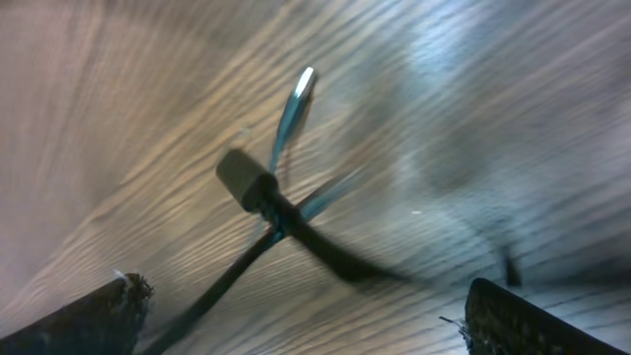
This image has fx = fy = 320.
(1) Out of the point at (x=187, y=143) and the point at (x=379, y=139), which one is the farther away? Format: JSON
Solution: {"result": "point at (x=187, y=143)"}
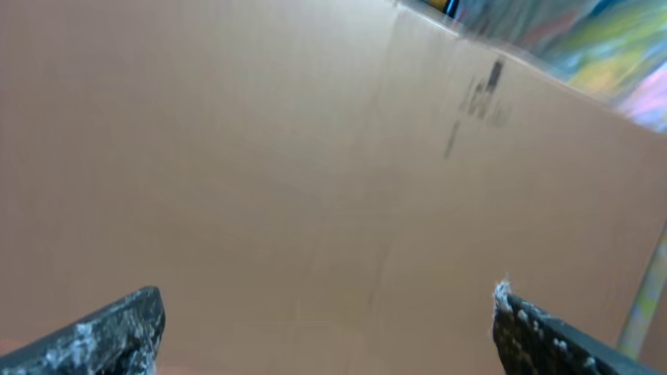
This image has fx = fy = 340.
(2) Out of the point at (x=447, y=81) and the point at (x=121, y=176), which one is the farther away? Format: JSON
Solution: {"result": "point at (x=447, y=81)"}
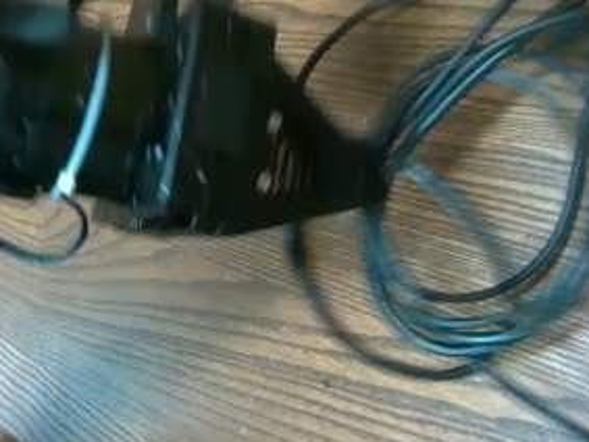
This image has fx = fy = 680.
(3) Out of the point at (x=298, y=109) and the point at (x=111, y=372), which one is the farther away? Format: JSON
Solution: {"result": "point at (x=111, y=372)"}
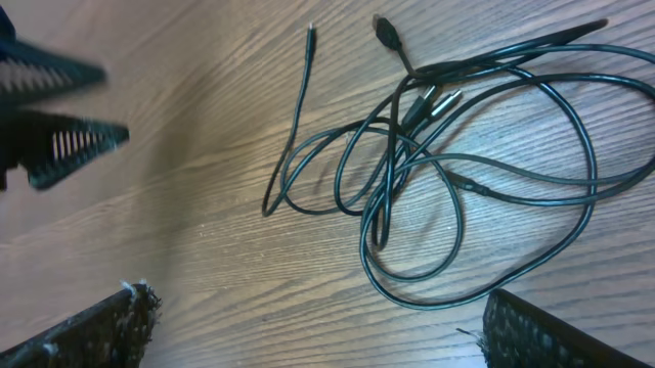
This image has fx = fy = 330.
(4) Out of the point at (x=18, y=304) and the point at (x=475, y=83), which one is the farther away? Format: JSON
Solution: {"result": "point at (x=18, y=304)"}
